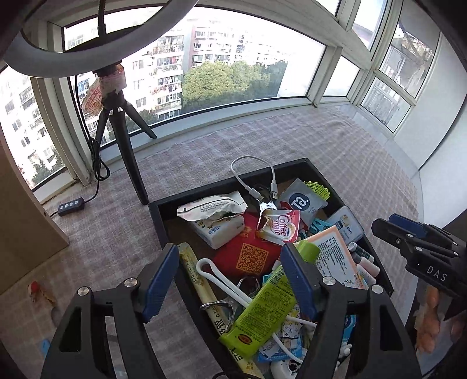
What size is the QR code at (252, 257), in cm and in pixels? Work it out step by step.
Real span ≈ 3.4 cm
Edge pixels: (247, 272), (256, 246)
Apparent span = √((256 - 247)² + (272 - 246)²) = 28 px
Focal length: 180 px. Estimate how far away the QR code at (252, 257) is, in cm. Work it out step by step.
Depth = focal length · real span / apparent span = 180 · 3.4 / 28 = 21.9 cm
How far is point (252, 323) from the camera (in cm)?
15.6
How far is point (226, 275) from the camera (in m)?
0.213
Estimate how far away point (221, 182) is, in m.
0.276
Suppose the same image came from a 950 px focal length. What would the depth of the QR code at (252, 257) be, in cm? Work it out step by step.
Depth = focal length · real span / apparent span = 950 · 3.4 / 28 = 115.4 cm
